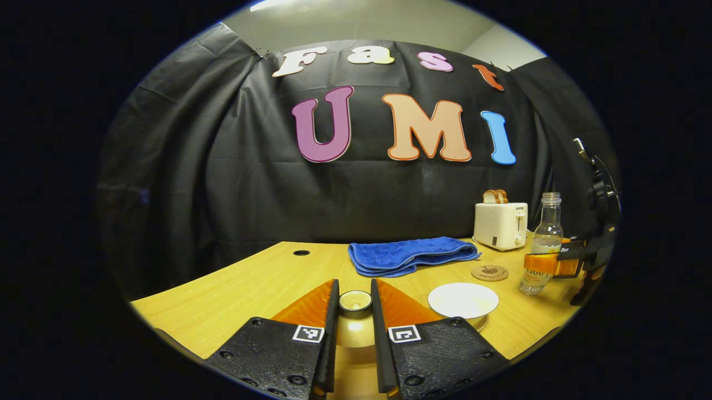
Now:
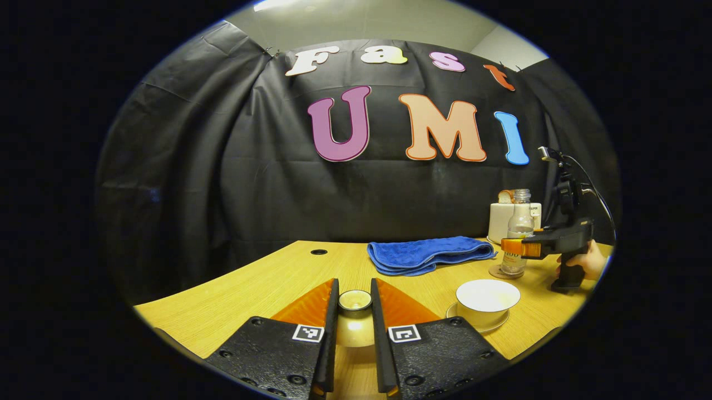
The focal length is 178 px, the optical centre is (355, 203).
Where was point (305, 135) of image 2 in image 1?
[289, 136]
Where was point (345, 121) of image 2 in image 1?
[327, 122]
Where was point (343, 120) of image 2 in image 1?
[326, 120]
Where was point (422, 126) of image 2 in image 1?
[405, 126]
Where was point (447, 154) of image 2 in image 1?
[430, 154]
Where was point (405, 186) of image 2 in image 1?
[387, 186]
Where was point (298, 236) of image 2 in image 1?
[282, 237]
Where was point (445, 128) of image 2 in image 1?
[429, 128]
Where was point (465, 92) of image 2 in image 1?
[451, 92]
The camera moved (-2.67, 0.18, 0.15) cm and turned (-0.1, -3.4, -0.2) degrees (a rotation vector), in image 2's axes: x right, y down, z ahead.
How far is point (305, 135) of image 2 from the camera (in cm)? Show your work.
In image 1: (289, 136)
Lens distortion: too large to triangulate
Estimated depth ≈ 65.6 cm
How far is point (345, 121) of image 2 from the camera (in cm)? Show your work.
In image 1: (327, 122)
Lens distortion: too large to triangulate
Estimated depth ≈ 59.4 cm
